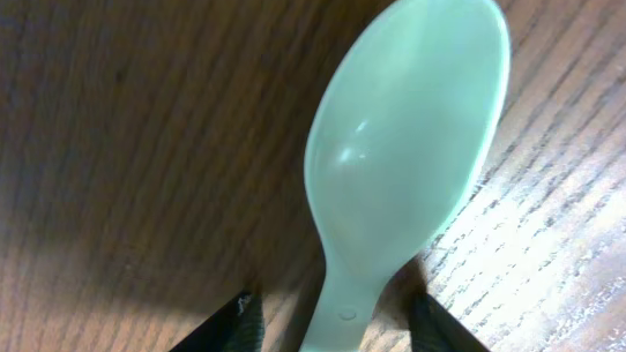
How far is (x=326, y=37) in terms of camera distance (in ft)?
0.235

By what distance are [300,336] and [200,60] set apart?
0.240 feet

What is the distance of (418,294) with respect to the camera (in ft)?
0.298

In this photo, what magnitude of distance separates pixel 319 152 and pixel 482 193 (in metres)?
0.038

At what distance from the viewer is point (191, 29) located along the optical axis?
7.3cm

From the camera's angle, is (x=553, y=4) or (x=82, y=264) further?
(x=82, y=264)

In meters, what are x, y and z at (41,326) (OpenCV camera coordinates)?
(-0.075, 0.042, 0.105)

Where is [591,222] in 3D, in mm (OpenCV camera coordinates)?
(64, 11, 82)

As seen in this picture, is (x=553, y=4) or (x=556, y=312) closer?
(x=553, y=4)

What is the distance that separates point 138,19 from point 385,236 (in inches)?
2.53

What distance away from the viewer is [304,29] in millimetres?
71

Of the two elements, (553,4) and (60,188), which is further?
(60,188)

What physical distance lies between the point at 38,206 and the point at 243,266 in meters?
0.050

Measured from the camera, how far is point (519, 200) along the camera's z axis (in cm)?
8.1

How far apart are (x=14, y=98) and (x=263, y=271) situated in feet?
0.213

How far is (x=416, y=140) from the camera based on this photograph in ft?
0.232

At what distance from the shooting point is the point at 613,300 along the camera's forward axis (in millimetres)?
89

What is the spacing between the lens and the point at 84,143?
0.083 metres

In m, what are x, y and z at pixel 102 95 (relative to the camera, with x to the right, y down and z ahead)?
(-0.043, -0.017, 0.079)

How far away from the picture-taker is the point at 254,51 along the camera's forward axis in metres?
0.073
